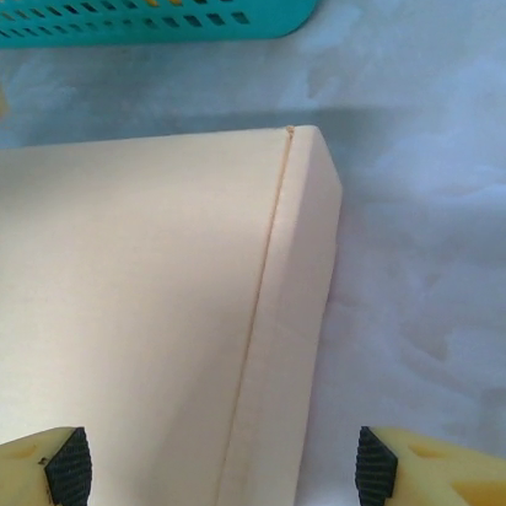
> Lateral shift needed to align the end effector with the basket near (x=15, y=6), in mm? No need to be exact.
89 mm left
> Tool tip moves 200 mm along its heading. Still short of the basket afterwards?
nope
